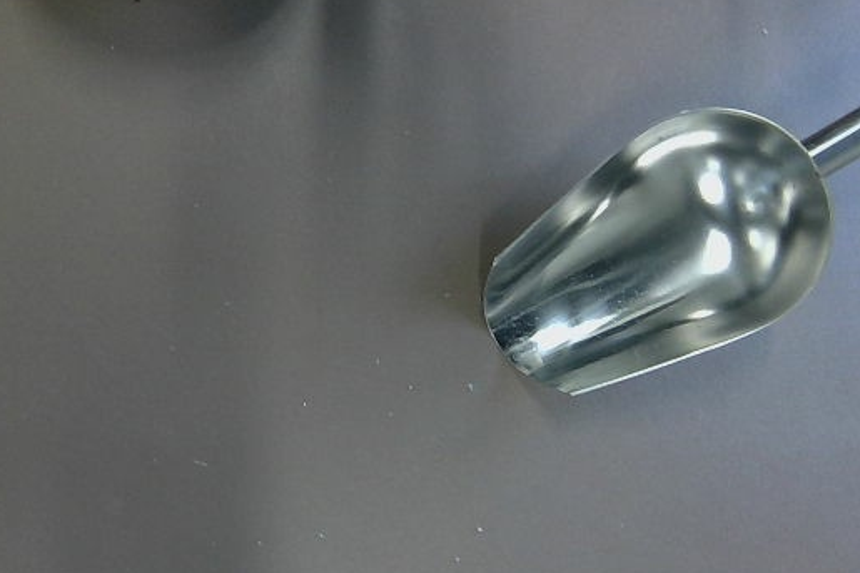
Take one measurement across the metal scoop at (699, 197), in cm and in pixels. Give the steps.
Physical span: about 9.7 cm
Edges: (668, 121), (754, 329)
Span in pixels = sqrt((754 - 668)^2 + (329 - 121)^2) = 225 px
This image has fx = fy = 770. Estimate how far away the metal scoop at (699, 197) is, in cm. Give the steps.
Distance from the camera = focal length * physical span / span in pixels = 770 * 9.7 / 225 = 33.2 cm
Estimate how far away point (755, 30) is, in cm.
38.0
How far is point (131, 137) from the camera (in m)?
0.351
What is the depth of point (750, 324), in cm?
33.2
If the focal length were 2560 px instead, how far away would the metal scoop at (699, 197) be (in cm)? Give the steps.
Distance from the camera = focal length * physical span / span in pixels = 2560 * 9.7 / 225 = 110.4 cm
